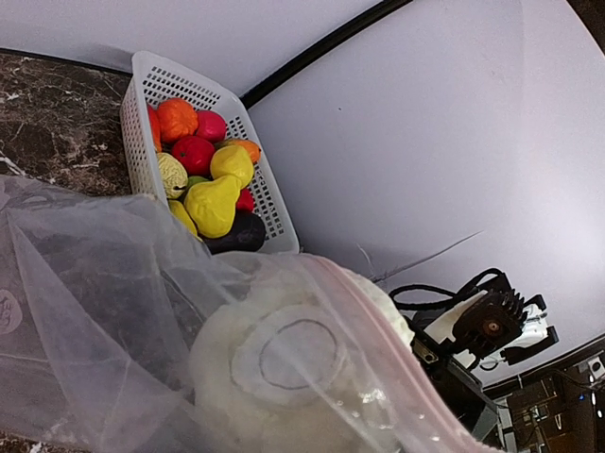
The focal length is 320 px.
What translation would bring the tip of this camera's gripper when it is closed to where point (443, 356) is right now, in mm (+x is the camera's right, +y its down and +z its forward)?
(117, 49, 135)

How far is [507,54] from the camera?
0.581m

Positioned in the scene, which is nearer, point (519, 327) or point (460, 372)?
point (519, 327)

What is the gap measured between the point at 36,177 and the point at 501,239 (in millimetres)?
865

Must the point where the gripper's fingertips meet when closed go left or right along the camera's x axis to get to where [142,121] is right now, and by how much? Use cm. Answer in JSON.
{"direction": "left", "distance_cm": 18.5}

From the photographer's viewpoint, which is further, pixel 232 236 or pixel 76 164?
pixel 232 236

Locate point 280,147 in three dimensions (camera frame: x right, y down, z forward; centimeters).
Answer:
(-3.9, -22.0, 87.1)

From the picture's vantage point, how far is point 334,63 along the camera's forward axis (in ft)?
2.545

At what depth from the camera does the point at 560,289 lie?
58.7 centimetres

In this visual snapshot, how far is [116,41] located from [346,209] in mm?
640

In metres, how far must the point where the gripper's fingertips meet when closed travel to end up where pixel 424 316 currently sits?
0.249

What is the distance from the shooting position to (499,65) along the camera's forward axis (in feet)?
1.954

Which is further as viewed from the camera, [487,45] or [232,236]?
[487,45]

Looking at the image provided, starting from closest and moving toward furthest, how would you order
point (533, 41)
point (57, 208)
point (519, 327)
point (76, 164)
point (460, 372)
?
point (519, 327)
point (460, 372)
point (57, 208)
point (76, 164)
point (533, 41)

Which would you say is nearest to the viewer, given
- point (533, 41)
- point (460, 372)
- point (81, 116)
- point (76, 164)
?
point (460, 372)

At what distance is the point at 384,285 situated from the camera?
0.786 m

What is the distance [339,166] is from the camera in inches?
31.64

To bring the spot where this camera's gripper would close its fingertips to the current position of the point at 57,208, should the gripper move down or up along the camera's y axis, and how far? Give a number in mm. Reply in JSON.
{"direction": "up", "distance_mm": 75}

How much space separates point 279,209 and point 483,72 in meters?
0.585

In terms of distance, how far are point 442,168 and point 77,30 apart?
787 millimetres

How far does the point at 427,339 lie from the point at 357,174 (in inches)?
23.52

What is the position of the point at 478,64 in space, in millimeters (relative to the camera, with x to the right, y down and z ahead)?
(439, -389, 618)

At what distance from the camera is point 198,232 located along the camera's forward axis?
412mm

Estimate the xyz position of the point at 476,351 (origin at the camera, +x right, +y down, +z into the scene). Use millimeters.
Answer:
(136, 92, 203)

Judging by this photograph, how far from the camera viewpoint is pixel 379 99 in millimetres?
738

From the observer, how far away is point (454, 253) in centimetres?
70.2

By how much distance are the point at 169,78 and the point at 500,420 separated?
42.53 inches
